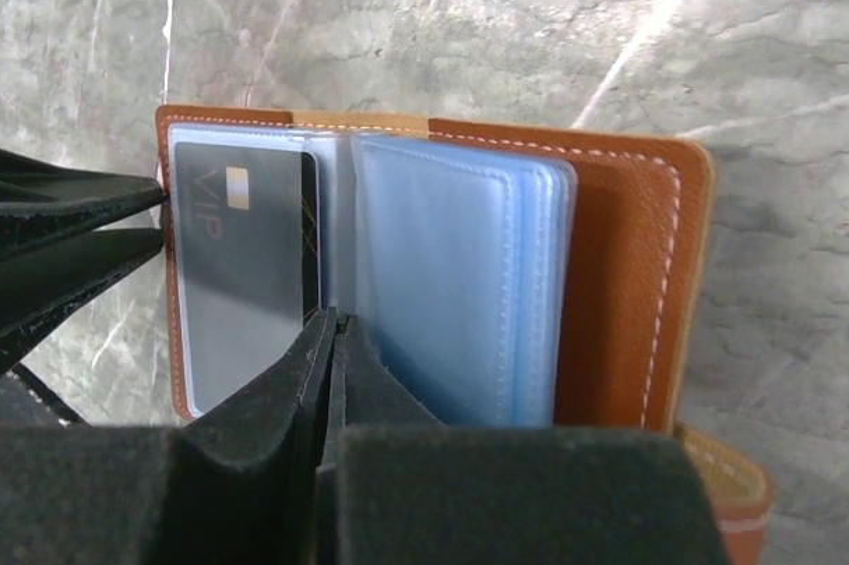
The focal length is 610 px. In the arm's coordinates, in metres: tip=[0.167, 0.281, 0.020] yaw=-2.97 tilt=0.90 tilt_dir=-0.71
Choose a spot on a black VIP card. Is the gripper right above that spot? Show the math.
Black VIP card: pixel (243, 189)
Spot straight below the gripper: (362, 313)
Gap right in the image ≈ -0.030 m
Gap up in the image ≈ 0.032 m
Image right, in the arm's axes = (cos(yaw), sin(yaw)) = (cos(-2.97), sin(-2.97)) = (-0.985, -0.171)
Image up, in the arm's axes = (-sin(yaw), cos(yaw)) = (0.171, -0.985)
Move = gap right × image right + gap up × image up = -0.030 × (-0.985, -0.171) + 0.032 × (0.171, -0.985) = (0.035, -0.026) m
New position = tip + move = (0.167, 0.281) + (0.035, -0.026) = (0.202, 0.255) m
Distance to move = √(0.035² + (-0.026)²) = 0.044 m
Lined up (within 0.02 m)? 0.044 ≥ 0.02, so no
